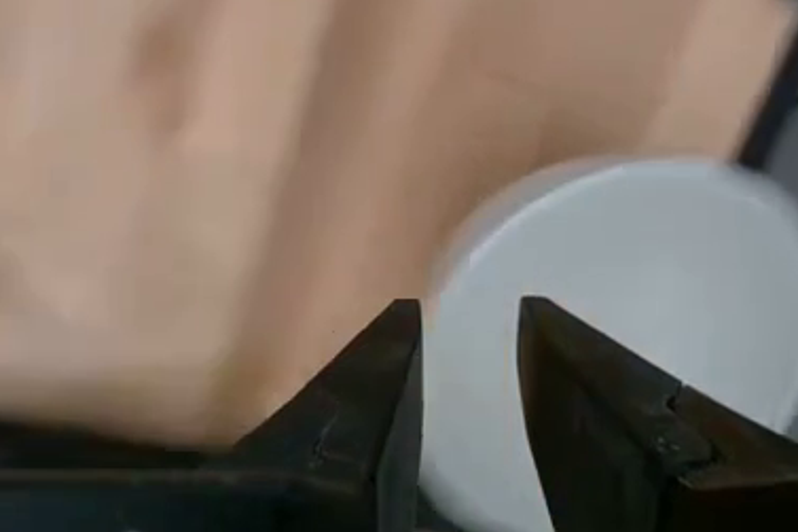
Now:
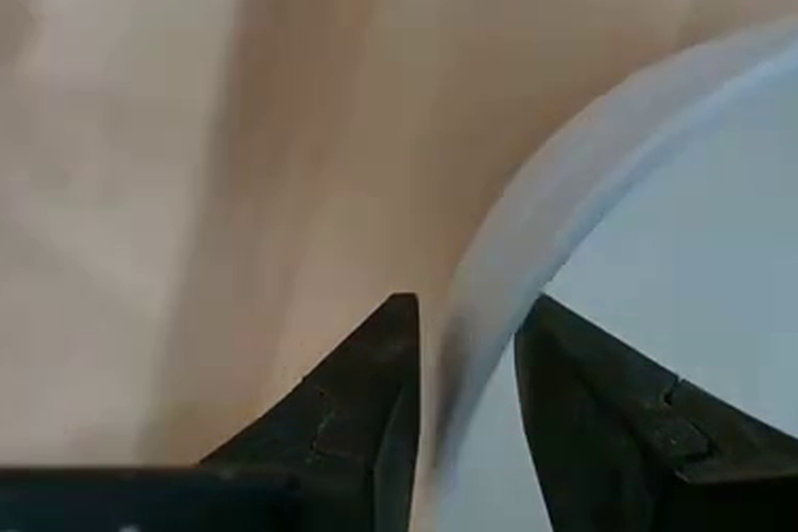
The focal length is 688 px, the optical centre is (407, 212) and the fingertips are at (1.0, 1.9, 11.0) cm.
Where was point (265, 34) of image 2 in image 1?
[313, 128]
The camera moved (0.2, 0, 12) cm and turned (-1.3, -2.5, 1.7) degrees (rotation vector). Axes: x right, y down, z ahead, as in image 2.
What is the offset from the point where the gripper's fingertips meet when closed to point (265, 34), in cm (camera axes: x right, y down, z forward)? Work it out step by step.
Same point in image 1: (313, 128)
Lens distortion: small
Without the rotation = (313, 128) rotated by (1.3, 2.5, -1.7) degrees = (341, 115)
Parallax in y = 115 - 34 = 81 px
Pixels from centre = 115 - 212 = -97 px
Depth = (focal length · move down - pixels from centre · move ahead) / parallax = (688 · 0 - (-97) · 12) / 81 = (0 - (-1164)) / 81 = 1164 / 81 = 14.4 cm
Right of the camera = (x - centre x) · depth / focal length = (265 - 407) · 14.4 / 688 = -3.0 cm
Down from the camera = (y - centre y) · depth / focal length = (34 - 212) · 14.4 / 688 = -3.7 cm
Offset = (right, down, depth) - fingertips = (-3.0, -3.7, 14.4) - (1.0, 1.9, 11.0) = (-4.0, -5.6, 3.4) cm
Would closing now pinch that exact spot? no
